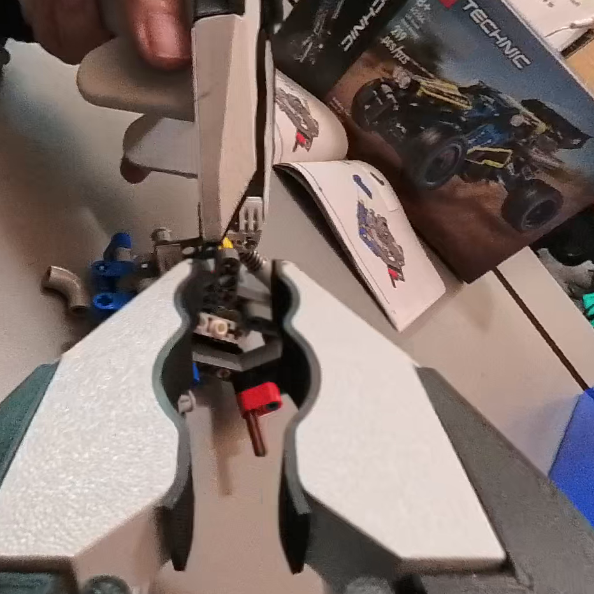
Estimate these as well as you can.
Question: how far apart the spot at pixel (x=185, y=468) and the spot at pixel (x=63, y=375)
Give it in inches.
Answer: It comes to 1.2 in.

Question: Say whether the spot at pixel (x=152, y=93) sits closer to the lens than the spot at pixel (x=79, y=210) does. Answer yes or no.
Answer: yes

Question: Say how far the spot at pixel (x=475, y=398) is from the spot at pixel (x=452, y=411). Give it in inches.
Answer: Approximately 10.6 in.

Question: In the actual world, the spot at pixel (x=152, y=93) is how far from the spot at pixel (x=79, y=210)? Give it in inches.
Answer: Looks like 2.6 in.

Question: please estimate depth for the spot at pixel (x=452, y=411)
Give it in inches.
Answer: The spot at pixel (x=452, y=411) sits about 3.5 in away.

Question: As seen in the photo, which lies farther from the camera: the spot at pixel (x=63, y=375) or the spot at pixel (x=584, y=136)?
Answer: Probably the spot at pixel (x=584, y=136).

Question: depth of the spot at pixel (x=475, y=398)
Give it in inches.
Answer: Estimated at 13.4 in.

